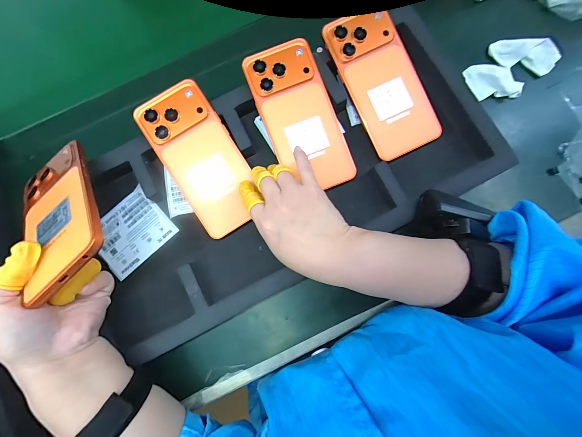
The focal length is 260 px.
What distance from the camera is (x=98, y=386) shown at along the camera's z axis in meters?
0.198

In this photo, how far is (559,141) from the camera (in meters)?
0.295

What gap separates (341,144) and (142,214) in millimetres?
238

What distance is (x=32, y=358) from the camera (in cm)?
18.6

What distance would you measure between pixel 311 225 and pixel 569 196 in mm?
307

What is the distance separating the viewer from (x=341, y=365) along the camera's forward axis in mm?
222

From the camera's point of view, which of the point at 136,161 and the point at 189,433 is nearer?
the point at 189,433

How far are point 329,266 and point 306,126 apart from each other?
0.514 ft

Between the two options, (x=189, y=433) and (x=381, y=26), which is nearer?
(x=189, y=433)

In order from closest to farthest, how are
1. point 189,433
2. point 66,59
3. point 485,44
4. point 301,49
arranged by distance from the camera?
point 189,433
point 301,49
point 485,44
point 66,59

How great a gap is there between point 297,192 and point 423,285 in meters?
0.126

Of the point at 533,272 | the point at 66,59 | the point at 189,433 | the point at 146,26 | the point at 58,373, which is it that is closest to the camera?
the point at 533,272

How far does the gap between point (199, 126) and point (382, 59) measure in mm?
211

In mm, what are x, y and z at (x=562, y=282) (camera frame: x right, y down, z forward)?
(177, 41, 167)

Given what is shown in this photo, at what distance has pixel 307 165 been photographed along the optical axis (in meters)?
0.233

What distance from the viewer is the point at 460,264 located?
0.200 meters

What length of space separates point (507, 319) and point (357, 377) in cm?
11.5

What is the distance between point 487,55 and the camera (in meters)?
0.311

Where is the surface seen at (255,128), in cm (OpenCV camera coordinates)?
(-4.2, -10.6, 30.4)

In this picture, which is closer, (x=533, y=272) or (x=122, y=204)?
(x=533, y=272)

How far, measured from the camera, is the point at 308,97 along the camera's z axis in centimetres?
27.9

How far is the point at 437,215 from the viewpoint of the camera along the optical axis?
0.234 metres

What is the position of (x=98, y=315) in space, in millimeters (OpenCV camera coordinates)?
(-172, 87, 229)
